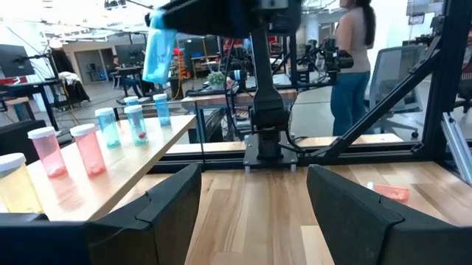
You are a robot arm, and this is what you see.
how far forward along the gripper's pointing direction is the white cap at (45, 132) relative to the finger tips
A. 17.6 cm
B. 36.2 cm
A
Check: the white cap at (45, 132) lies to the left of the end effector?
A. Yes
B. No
A
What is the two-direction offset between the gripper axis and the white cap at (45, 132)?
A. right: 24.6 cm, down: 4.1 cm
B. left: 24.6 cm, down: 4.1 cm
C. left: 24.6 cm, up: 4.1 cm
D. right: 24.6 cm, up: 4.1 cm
B
